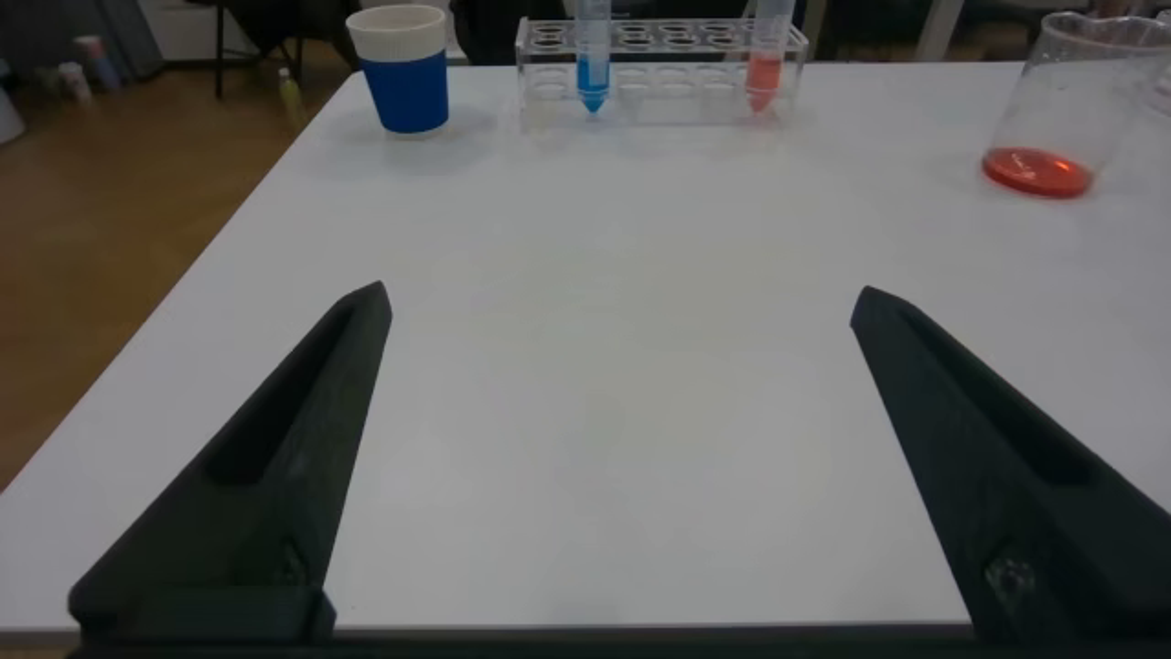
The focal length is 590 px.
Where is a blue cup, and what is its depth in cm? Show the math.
Pixel: (396, 33)
Opposite edges: (364, 71), (444, 69)
Apparent size = √((444 - 364)² + (71 - 69)²) = 80 px
Real size ≈ 6.3 cm
Depth = focal length · real size / apparent size = 590 · 6.3 / 80 = 46.5 cm
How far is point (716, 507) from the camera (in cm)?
24.7
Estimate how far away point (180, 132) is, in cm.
222.9
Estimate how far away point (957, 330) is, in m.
0.326
